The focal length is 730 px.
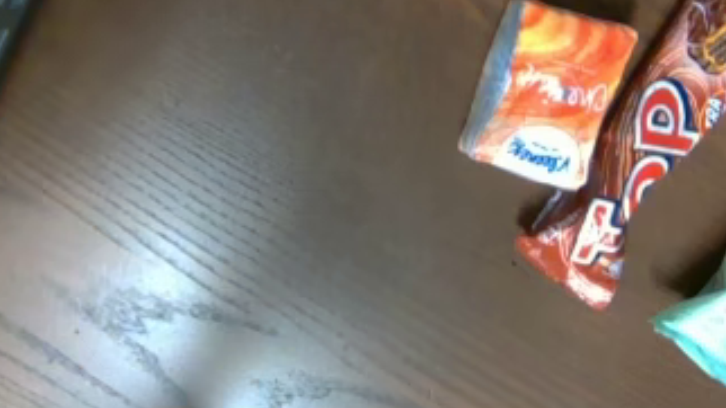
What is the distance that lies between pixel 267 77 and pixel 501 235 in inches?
5.44

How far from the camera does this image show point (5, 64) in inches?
13.58

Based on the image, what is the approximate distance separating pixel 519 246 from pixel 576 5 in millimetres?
117

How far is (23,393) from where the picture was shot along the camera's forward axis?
38.5cm

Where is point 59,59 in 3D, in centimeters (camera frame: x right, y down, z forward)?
(-14.8, -7.0, 34.5)

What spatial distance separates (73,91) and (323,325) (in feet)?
0.564

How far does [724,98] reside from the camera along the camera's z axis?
0.336 metres

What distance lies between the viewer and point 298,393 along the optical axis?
0.386 meters

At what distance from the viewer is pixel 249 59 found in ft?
1.137

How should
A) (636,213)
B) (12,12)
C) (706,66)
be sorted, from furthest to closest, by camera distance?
(636,213) → (706,66) → (12,12)

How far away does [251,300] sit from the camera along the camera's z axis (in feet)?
1.227

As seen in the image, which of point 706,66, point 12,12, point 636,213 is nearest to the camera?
point 12,12

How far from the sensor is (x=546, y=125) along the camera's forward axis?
0.323m

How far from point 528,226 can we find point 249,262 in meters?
0.140

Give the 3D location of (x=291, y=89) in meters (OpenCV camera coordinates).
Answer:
(-0.035, -0.055, 0.350)

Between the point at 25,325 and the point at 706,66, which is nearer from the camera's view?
the point at 706,66

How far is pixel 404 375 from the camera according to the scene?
38.4 centimetres

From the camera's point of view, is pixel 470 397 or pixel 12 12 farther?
pixel 470 397

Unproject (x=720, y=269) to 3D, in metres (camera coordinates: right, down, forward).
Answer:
(0.163, 0.030, 0.350)

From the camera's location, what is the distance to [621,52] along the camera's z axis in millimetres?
320

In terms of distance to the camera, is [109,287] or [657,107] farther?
[109,287]

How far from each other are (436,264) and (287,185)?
0.084 m

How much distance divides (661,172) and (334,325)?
0.170 meters
